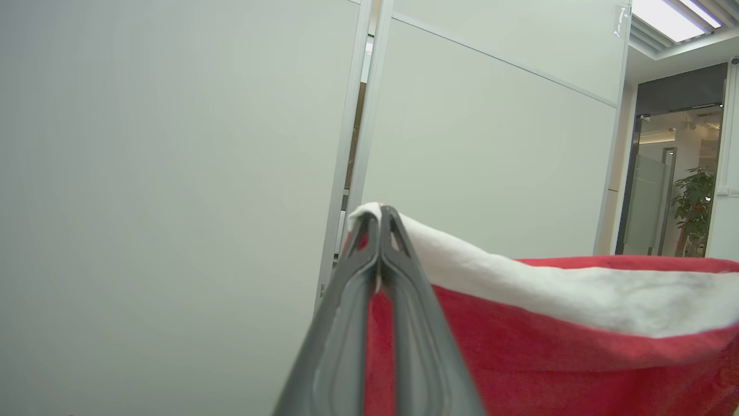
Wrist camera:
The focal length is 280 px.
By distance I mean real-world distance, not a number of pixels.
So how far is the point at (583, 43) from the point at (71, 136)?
131.8 cm.
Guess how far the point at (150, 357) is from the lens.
64.4 cm.
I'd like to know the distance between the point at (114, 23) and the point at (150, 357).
73.8 cm.
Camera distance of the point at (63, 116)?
53.3 cm.
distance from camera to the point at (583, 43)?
81.7 cm.
